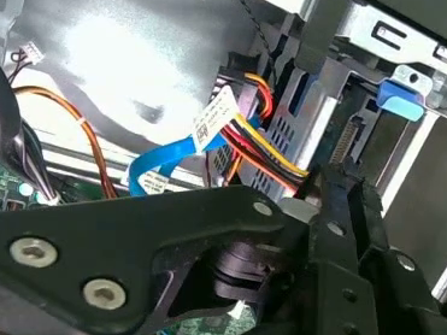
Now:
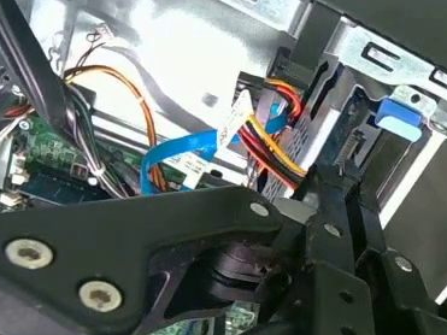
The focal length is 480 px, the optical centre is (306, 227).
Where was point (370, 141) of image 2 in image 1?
[369, 127]
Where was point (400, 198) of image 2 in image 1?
[397, 185]
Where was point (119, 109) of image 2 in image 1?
[54, 135]
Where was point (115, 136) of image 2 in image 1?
[54, 166]
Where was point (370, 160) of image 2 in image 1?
[368, 148]
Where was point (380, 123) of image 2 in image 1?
[384, 105]
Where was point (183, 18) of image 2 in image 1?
[119, 30]
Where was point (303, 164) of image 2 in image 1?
[300, 162]
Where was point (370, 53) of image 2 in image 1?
[379, 32]
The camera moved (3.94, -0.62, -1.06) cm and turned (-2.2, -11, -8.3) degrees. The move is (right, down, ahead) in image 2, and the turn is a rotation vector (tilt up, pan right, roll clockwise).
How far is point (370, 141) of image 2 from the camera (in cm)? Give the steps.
Same point in image 1: (369, 127)
Lens distortion: small
With the camera's turn undone = (369, 127) rotated by (2.2, 11, 8.3) degrees = (483, 120)
Parallax in x = 483 - 370 = 113 px
Pixels from centre = 483 - 306 = 177 px
Depth = (focal length * move right - pixels from centre * move ahead) / parallax = (480 * 3.94 - 177 * (-1.06)) / 113 = (1891.2 - (-187.62)) / 113 = 2078.82 / 113 = 18.4 cm
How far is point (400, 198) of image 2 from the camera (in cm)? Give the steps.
Same point in image 1: (397, 185)
Lens distortion: small
With the camera's turn undone = (397, 185) rotated by (2.2, 11, 8.3) degrees = (505, 185)
Parallax in x = 505 - 400 = 105 px
Pixels from centre = 505 - 306 = 199 px
Depth = (focal length * move right - pixels from centre * move ahead) / parallax = (480 * 3.94 - 199 * (-1.06)) / 105 = (1891.2 - (-210.94)) / 105 = 2102.14 / 105 = 20.0 cm
